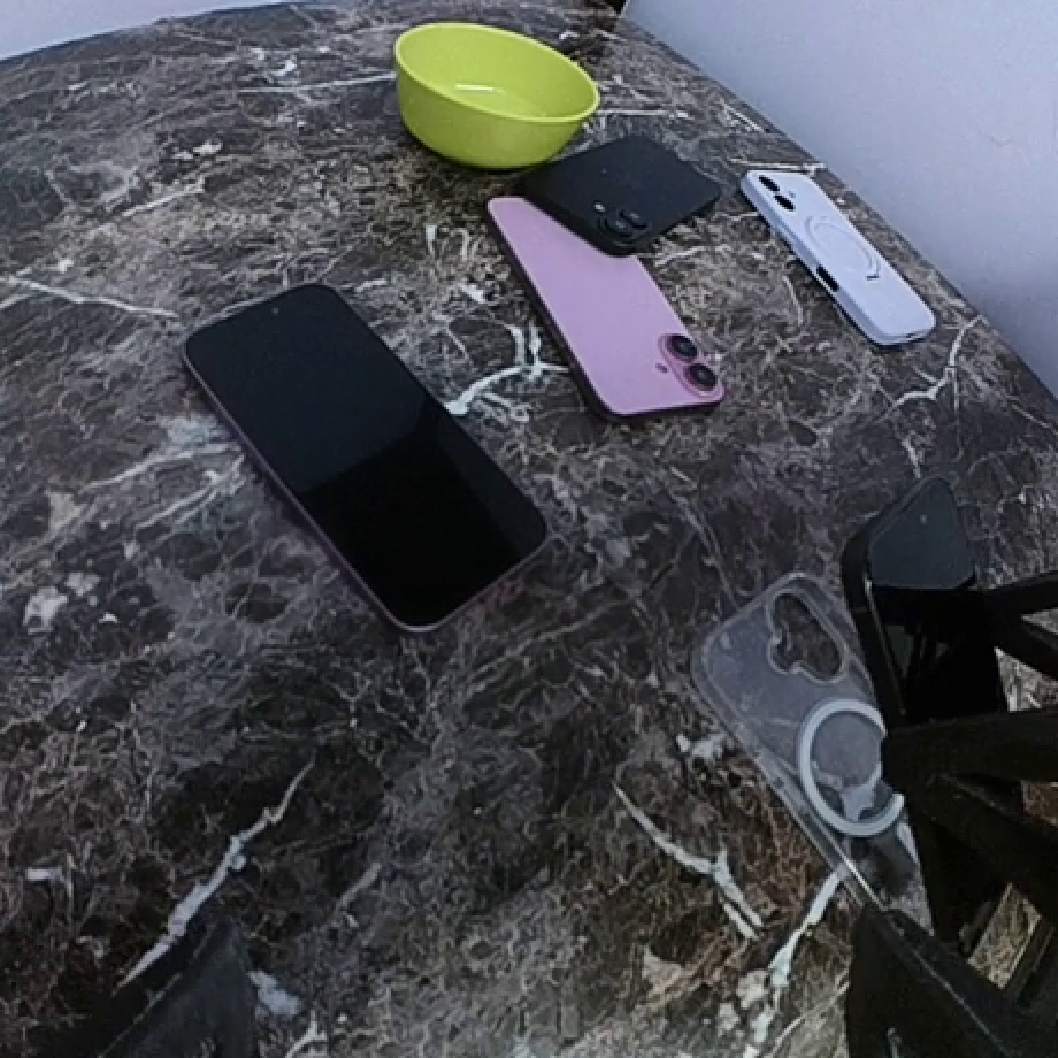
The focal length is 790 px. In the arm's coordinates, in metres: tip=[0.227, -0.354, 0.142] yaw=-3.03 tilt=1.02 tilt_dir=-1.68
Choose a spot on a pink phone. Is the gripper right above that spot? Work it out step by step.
Pink phone: pixel (615, 325)
Going straight down, the gripper lands at: (393, 980)
Error right in the image ≈ 0.078 m
Error up in the image ≈ 0.270 m
Image right, in the arm's axes = (cos(yaw), sin(yaw)) = (cos(-3.03), sin(-3.03)) = (-0.994, -0.111)
Image up, in the arm's axes = (-sin(yaw), cos(yaw)) = (0.111, -0.994)
Move = error right × image right + error up × image up = 0.078 × (-0.994, -0.111) + 0.270 × (0.111, -0.994) = (-0.048, -0.277) m
Goal = tip + move = (0.227, -0.354) + (-0.048, -0.277) = (0.179, -0.631) m
Distance to move = √((-0.048)² + (-0.277)²) = 0.281 m
Lined up (within 0.02 m)? 0.281 ≥ 0.02, so no
